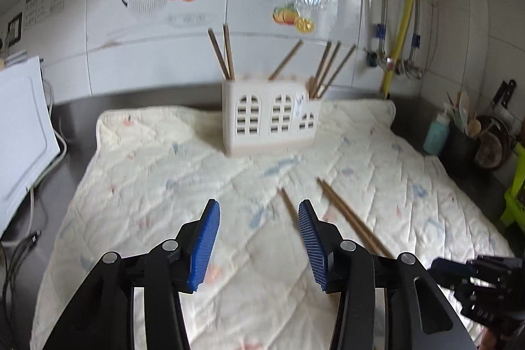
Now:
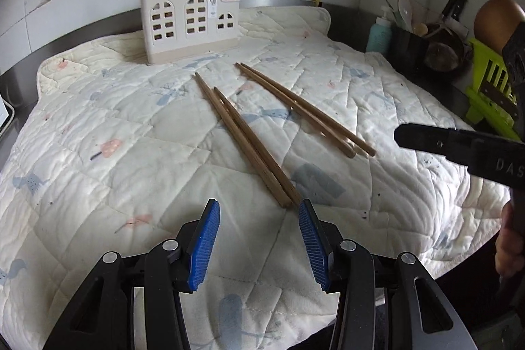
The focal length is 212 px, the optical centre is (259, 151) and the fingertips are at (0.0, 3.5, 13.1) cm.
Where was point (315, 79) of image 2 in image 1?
[386, 205]
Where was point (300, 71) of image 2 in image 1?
[373, 193]
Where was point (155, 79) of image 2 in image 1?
[239, 184]
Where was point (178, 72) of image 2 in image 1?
[263, 181]
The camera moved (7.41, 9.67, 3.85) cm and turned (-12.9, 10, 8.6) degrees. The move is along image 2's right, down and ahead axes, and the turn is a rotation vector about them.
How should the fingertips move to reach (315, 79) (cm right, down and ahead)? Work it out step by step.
Same point in image 1: (386, 205)
Lens distortion: too large to triangulate
Estimated depth: about 29.7 cm
Right of the camera: about 8.4 cm
Down from the camera: about -10.7 cm
From the fingertips = (right, down, depth) - fingertips = (8.4, -10.7, 29.7) - (0.0, 3.5, 13.1) = (8.4, -14.2, 16.6) cm
Between the fingers? no
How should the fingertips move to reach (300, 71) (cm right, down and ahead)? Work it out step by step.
Same point in image 1: (373, 193)
Lens distortion: too large to triangulate
Estimated depth: about 31.6 cm
Right of the camera: about 6.5 cm
Down from the camera: about -12.6 cm
From the fingertips = (right, down, depth) - fingertips = (6.5, -12.6, 31.6) - (0.0, 3.5, 13.1) = (6.5, -16.1, 18.5) cm
Between the fingers? no
